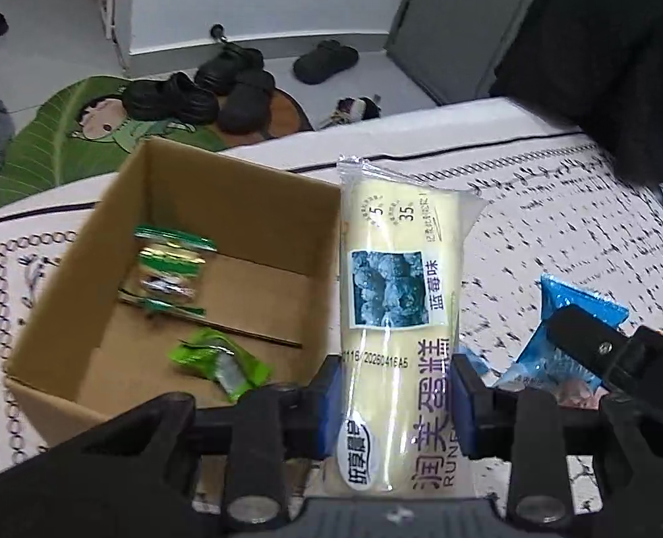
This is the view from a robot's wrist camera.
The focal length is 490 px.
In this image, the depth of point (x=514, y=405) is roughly 9.9 cm.
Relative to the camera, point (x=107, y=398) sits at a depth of 28.3 cm.
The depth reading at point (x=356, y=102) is 110.3 cm.
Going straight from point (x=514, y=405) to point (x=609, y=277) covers 42.4 cm.
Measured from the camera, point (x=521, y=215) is 47.8 cm away.
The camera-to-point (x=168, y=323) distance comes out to 32.6 cm.
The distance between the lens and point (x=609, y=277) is 44.5 cm.
